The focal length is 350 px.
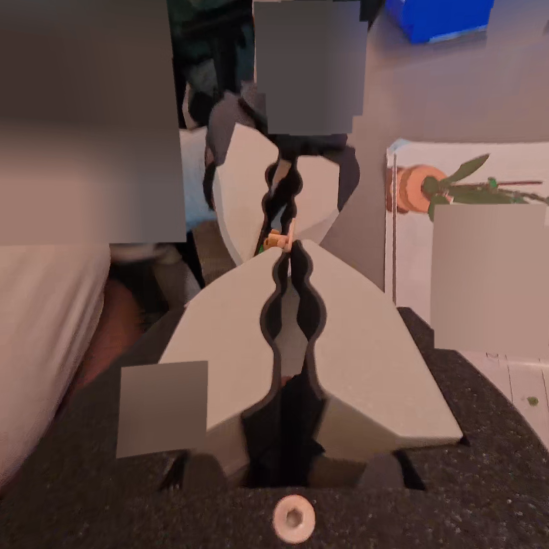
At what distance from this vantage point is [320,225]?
0.556 feet

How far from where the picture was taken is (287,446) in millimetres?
204

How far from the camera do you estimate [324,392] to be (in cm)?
7.1

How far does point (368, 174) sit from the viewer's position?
12.74 inches

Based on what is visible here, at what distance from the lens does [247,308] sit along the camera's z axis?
0.309 ft

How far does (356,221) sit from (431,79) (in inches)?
9.24

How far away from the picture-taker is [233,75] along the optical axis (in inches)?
34.82

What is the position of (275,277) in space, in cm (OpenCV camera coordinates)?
(0.1, 0.1, 10.7)

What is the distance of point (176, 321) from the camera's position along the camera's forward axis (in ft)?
0.299

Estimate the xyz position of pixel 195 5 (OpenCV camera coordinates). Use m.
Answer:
(-0.152, -0.527, 0.704)

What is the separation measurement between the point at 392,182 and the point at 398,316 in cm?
25.0

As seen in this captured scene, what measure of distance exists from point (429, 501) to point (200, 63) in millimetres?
1040

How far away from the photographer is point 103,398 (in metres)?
0.072

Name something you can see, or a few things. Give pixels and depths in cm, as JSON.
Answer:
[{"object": "grey table", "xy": [489, 85], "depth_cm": 36.3}]
